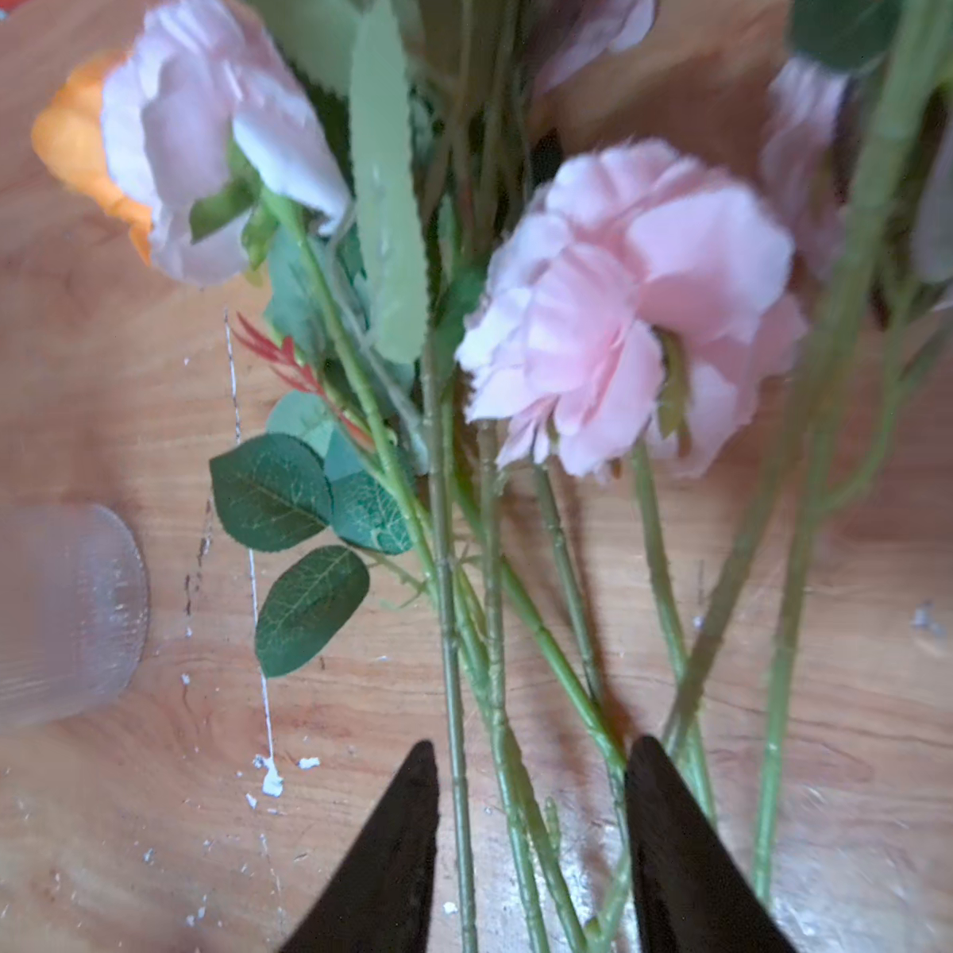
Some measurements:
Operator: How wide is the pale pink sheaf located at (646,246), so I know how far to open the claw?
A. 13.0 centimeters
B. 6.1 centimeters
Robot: B.
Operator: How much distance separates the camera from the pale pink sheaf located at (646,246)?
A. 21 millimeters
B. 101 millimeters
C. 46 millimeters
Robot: B.
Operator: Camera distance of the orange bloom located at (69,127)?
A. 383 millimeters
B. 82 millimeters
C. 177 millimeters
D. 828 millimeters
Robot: C.
